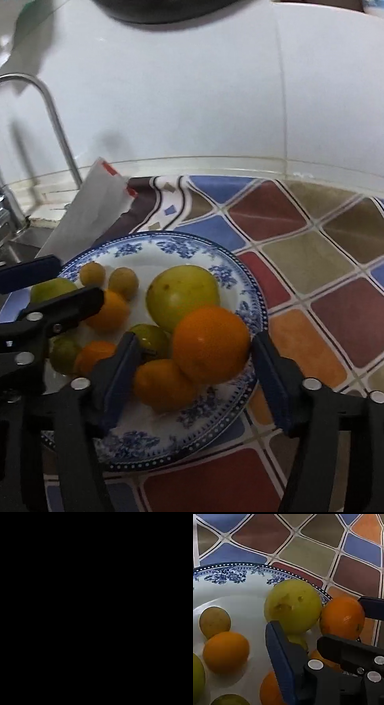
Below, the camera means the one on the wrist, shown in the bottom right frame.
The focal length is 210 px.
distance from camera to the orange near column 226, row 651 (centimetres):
14
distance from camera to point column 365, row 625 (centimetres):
22
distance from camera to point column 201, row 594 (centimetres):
19
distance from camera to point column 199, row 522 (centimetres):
23
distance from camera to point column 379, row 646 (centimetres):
21
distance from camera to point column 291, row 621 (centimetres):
16
